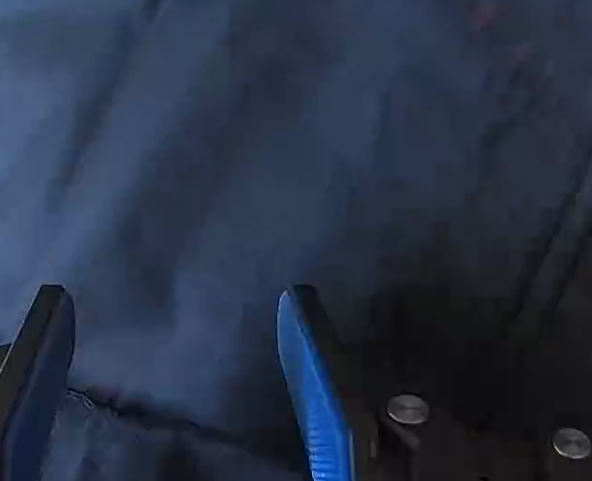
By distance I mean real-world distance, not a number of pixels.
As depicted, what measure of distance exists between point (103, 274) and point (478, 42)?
0.12m

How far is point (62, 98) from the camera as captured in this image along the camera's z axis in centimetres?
18.0

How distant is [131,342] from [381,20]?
4.37 inches

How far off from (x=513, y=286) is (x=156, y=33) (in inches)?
4.75

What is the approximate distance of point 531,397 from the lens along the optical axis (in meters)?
0.10

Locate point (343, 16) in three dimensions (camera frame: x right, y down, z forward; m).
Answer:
(0.012, -0.050, 0.122)

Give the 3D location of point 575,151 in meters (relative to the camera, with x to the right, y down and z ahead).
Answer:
(0.052, -0.014, 0.094)

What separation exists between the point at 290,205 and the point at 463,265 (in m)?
0.04

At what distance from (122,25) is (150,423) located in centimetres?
12.4

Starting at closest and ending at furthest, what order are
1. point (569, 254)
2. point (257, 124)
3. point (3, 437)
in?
point (3, 437)
point (569, 254)
point (257, 124)

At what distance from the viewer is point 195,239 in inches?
5.79

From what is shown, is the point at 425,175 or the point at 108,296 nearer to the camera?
the point at 425,175

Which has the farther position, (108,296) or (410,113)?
(108,296)

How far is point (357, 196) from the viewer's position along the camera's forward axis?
4.82 inches

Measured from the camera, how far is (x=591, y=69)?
9.0cm

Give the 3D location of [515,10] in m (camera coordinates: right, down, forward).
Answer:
(0.045, -0.042, 0.098)

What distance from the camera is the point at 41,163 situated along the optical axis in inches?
7.30

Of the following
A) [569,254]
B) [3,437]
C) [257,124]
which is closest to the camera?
[3,437]

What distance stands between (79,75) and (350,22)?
102 mm

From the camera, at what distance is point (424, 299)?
0.11m

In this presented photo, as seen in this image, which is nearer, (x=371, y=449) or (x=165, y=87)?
(x=371, y=449)

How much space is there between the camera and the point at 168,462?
15.1cm

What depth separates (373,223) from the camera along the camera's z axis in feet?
0.40
